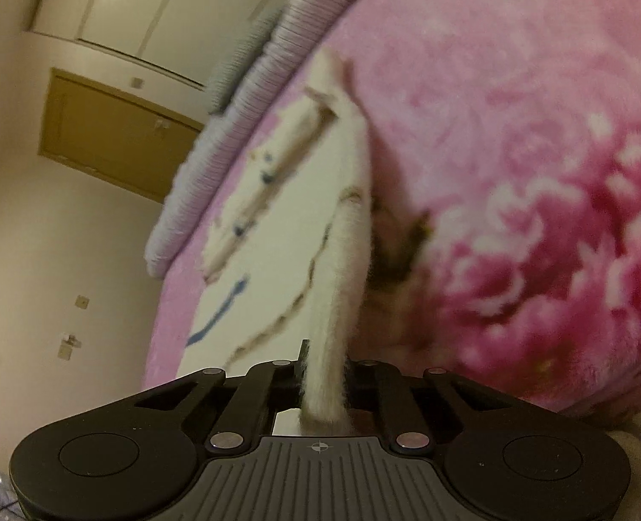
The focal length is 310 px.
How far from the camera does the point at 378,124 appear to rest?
1.013 feet

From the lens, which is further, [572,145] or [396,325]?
[396,325]

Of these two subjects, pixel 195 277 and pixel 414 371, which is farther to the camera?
pixel 195 277

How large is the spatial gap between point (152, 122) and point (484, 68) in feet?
8.298

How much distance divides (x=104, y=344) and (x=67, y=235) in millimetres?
949

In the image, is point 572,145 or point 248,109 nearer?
point 572,145

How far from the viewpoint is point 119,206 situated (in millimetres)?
2364

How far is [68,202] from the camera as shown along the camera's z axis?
2.021 metres

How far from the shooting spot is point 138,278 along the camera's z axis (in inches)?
84.15

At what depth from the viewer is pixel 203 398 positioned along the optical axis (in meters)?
0.074

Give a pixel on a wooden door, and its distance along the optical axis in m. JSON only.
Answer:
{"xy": [112, 136], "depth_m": 2.065}

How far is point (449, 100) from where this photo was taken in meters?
0.224

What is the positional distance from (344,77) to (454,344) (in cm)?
45.7

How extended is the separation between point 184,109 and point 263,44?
64.66 inches

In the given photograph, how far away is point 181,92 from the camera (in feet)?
6.483

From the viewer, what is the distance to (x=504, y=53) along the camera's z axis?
181 millimetres

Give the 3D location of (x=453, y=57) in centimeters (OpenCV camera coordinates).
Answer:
(12.6, -19.5, 23.9)

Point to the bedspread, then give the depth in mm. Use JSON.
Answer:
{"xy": [511, 170], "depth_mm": 154}

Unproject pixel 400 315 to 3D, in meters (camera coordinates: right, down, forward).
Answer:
(0.049, 0.033, 0.188)
